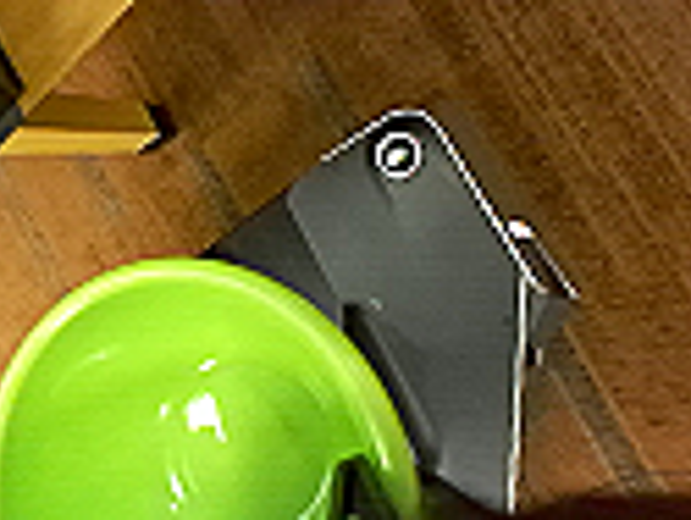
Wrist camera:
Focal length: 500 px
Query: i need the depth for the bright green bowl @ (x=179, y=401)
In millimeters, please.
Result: About 158 mm from the camera.
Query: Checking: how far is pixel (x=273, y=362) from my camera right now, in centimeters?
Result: 14.6 cm.
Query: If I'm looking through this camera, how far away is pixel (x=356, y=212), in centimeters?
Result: It's roughly 62.8 cm from the lens.
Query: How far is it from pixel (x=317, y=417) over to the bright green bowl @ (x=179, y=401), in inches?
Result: Somewhere around 1.9 in.
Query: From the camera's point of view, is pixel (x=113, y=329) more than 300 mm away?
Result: nope
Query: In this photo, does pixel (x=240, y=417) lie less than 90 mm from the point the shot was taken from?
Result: nope
